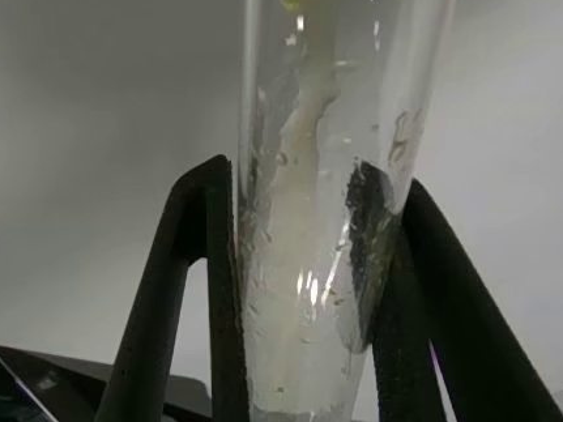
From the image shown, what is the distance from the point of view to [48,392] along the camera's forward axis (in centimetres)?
50.0

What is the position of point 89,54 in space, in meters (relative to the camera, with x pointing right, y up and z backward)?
(-0.049, 0.039, -0.210)

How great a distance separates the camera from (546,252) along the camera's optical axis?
17.09 inches

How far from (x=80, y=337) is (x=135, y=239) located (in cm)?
8.3

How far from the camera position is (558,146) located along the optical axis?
1.088 feet

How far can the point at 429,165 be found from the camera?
1.040 feet

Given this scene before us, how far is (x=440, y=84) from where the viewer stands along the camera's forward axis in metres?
0.270

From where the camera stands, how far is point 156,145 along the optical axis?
25.3cm

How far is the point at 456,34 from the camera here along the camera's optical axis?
251 mm

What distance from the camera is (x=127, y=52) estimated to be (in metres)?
0.214

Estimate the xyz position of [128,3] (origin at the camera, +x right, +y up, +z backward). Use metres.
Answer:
(-0.037, 0.049, -0.199)

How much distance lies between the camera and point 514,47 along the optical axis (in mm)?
265

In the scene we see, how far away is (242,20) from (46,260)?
0.413 feet

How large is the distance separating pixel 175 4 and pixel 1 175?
0.079 metres

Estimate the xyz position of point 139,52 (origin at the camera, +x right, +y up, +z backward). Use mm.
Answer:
(-37, 41, -216)
